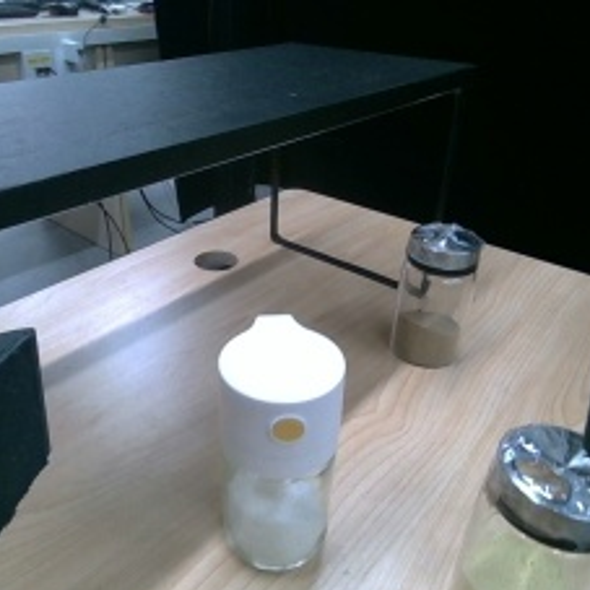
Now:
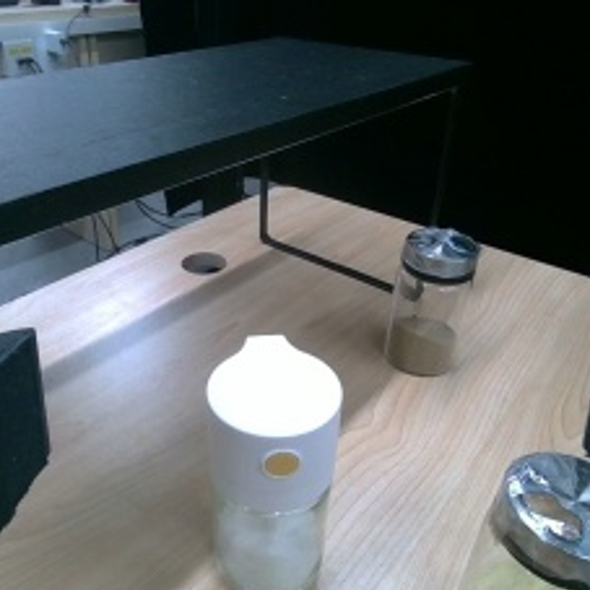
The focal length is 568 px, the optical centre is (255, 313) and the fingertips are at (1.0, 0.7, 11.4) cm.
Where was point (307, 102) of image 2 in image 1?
[316, 99]
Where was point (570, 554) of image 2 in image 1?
[558, 513]
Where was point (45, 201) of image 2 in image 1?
[74, 180]
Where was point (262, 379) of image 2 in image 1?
[272, 352]
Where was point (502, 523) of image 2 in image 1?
[496, 488]
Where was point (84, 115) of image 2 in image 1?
[104, 108]
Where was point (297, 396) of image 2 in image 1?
[303, 366]
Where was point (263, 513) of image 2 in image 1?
[272, 480]
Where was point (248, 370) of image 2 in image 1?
[258, 344]
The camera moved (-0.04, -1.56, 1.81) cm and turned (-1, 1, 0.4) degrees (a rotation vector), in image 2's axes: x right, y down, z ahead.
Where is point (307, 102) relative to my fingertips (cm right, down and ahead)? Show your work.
Match in image 1: (316, 99)
Lens distortion: small
Without the rotation = (316, 99) rotated by (1, -1, -0.4) degrees = (305, 88)
Disparity in y = 88 - 102 = -14 px
Pixels from centre = 88 - 313 = -225 px
Depth = (focal length · move down - pixels from centre · move ahead) / disparity = (568 · (-1.56) - (-225) · 1.81) / (-14) = (-886.08 - (-407.25)) / (-14) = -478.83 / (-14) = 34.2 cm
Right of the camera = (x - centre x) · depth / focal length = (307 - 255) · 34.2 / 568 = 3.1 cm
Down from the camera = (y - centre y) · depth / focal length = (102 - 313) · 34.2 / 568 = -12.7 cm
From the fingertips = (right, down, depth) - fingertips = (3.1, -12.7, 34.2) - (1.0, 0.7, 11.4) = (2.1, -13.4, 22.8) cm
Would closing now pinch that exact spot? no
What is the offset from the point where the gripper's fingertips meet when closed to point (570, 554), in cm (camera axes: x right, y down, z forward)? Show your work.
Match in image 1: (558, 513)
Lens distortion: small
Without the rotation = (558, 513) rotated by (1, -1, -0.4) degrees = (545, 498)
Disparity in y = 498 - 554 = -56 px
Pixels from centre = 498 - 313 = 185 px
Depth = (focal length · move down - pixels from centre · move ahead) / disparity = (568 · (-1.56) - 185 · 1.81) / (-56) = (-886.08 - 334.85) / (-56) = -1220.93 / (-56) = 21.8 cm
Right of the camera ≈ 12.2 cm
Down from the camera ≈ 9.4 cm
From the fingertips = (right, down, depth) - fingertips = (12.2, 9.4, 21.8) - (1.0, 0.7, 11.4) = (11.2, 8.7, 10.4) cm
Would closing now pinch that exact spot? no
